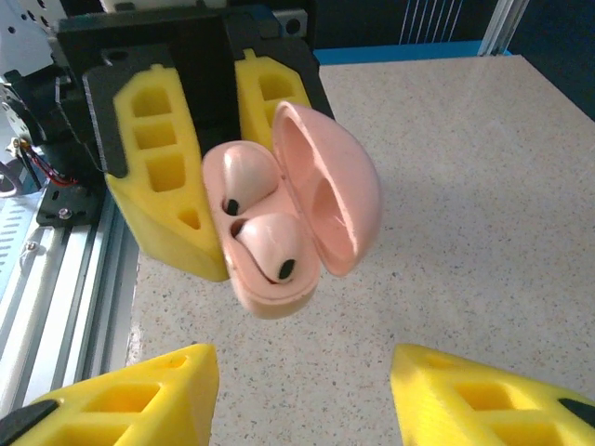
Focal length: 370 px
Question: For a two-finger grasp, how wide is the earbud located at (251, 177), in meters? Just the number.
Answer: 0.014

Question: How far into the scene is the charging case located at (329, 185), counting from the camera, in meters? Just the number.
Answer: 0.086

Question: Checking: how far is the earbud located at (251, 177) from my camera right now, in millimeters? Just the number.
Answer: 89

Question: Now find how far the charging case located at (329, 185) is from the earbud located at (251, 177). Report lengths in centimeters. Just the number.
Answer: 1.9

